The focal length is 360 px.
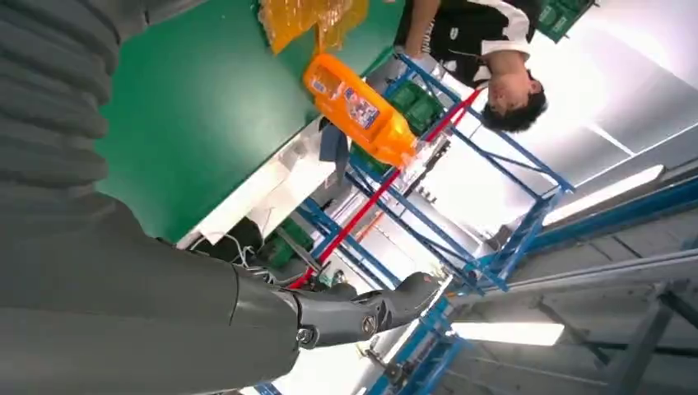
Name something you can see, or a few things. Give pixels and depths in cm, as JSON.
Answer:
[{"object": "standing bottle", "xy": [357, 108], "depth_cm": 67.8}]

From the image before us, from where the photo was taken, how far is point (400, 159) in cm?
70.8

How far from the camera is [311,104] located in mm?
836

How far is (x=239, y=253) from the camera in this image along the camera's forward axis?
0.871 meters
